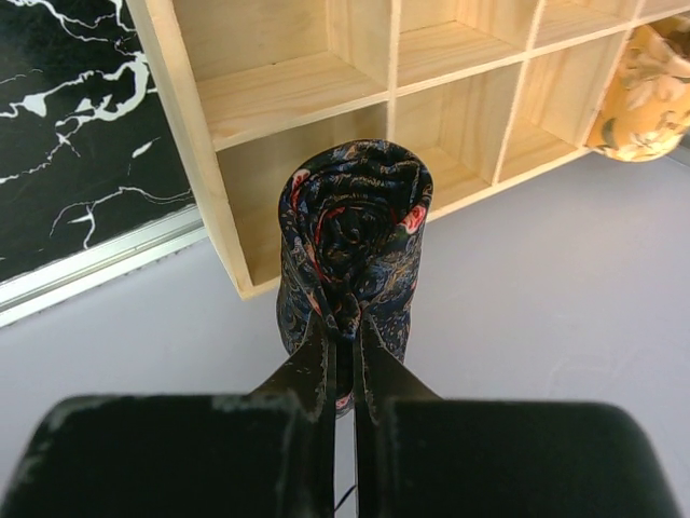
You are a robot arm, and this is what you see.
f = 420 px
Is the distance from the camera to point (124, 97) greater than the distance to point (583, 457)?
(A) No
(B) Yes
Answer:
(B) Yes
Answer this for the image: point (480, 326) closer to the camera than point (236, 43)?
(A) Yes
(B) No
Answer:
(B) No
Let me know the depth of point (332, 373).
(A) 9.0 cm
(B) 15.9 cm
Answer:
(A) 9.0 cm
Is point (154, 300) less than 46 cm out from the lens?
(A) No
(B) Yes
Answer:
(B) Yes
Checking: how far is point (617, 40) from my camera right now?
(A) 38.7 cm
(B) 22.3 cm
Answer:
(B) 22.3 cm
